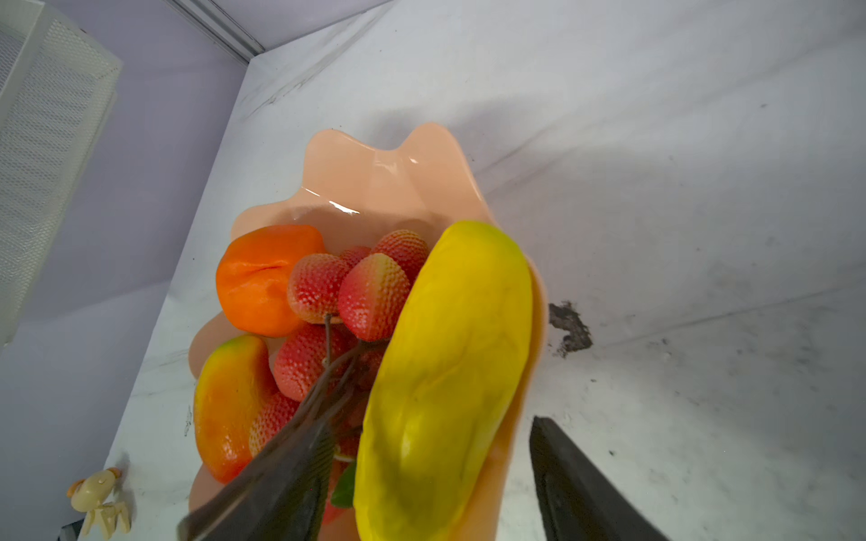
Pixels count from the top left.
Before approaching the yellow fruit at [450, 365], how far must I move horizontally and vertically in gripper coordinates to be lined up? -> It's 0.008 m right and 0.021 m up in the gripper's frame.
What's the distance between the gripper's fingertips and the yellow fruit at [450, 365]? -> 0.023 m in a straight line.
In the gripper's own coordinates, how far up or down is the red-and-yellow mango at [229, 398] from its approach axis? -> It's 0.058 m down in the gripper's frame.
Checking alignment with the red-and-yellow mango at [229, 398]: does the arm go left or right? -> That's left.
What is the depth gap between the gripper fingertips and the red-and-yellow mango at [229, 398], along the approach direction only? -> Around 0.063 m to go.
